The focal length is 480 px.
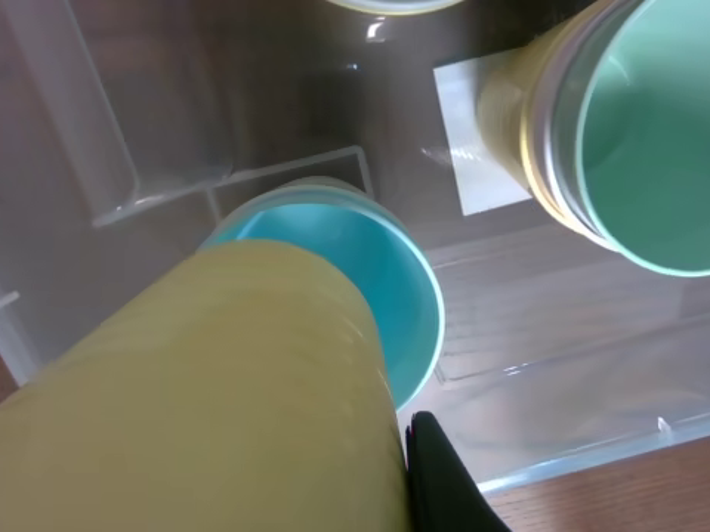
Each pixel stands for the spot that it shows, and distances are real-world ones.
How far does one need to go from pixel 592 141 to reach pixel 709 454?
25.5 cm

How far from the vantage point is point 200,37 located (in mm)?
211

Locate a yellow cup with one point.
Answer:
(207, 399)

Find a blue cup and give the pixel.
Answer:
(407, 302)

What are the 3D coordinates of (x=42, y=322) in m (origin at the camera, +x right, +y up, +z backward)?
(-0.158, -0.029, -0.253)

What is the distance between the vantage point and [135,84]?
217 mm

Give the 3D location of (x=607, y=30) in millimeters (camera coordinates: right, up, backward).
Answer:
(60, 56, -110)

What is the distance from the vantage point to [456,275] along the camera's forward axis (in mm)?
253

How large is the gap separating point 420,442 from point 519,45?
20.1cm

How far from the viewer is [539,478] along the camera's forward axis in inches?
11.95

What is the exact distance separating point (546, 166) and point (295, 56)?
0.13 metres

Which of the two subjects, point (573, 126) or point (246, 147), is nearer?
point (573, 126)

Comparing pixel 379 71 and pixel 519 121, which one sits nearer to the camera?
pixel 519 121

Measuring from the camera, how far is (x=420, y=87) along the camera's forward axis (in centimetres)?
22.1

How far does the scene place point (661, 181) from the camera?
0.16 m

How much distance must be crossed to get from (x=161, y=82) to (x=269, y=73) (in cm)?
4.7

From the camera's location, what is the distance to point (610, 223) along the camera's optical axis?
153 millimetres

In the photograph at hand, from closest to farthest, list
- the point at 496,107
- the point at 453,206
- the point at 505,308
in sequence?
1. the point at 496,107
2. the point at 453,206
3. the point at 505,308

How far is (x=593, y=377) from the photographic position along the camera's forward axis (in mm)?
280
